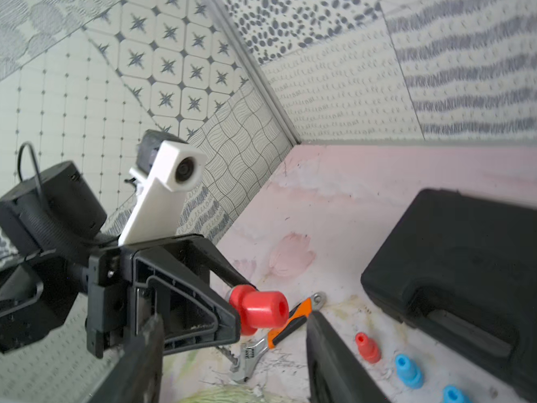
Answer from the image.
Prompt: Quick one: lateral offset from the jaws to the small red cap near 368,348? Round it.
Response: 18 cm to the right

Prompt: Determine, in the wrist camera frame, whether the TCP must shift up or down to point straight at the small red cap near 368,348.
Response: down

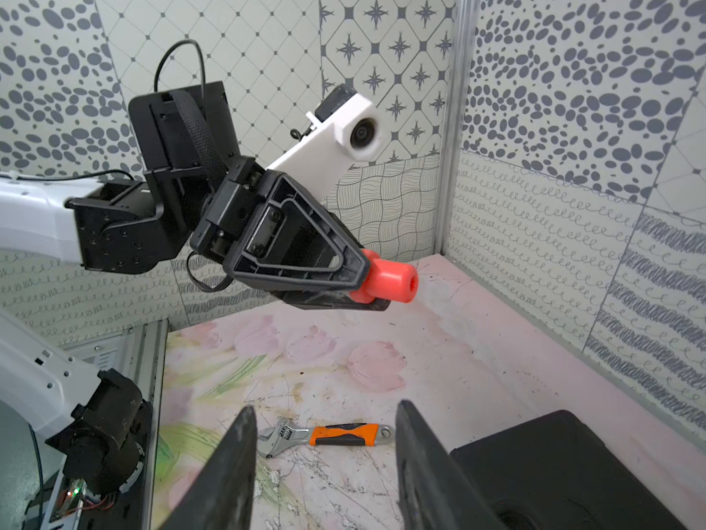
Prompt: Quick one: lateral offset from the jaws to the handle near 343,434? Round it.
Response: 3 cm to the right

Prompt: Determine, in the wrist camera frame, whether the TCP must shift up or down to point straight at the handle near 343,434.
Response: down

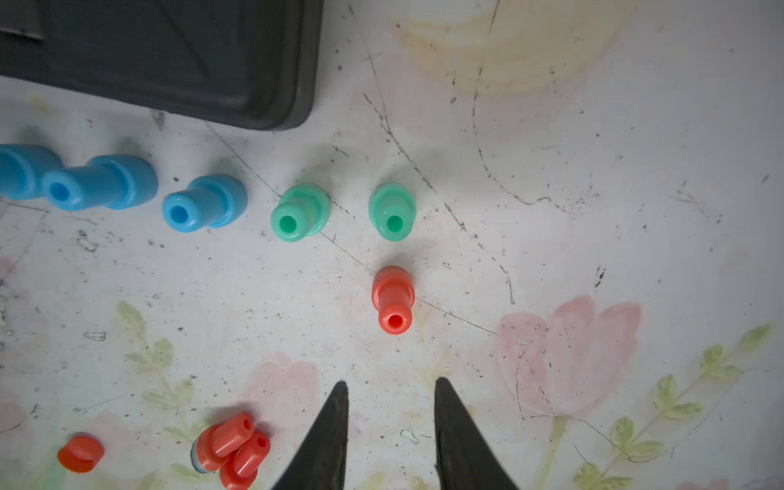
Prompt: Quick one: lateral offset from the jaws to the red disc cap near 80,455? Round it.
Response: 24 cm to the left

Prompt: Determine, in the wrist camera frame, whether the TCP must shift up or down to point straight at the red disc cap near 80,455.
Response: down

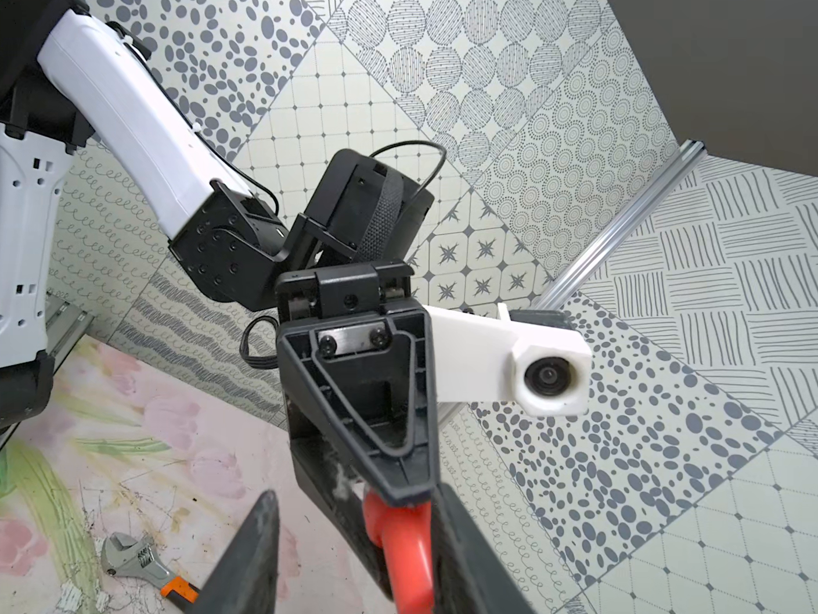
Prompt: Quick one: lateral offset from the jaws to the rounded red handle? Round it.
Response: 1 cm to the right

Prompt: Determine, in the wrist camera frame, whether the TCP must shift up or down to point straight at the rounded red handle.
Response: down

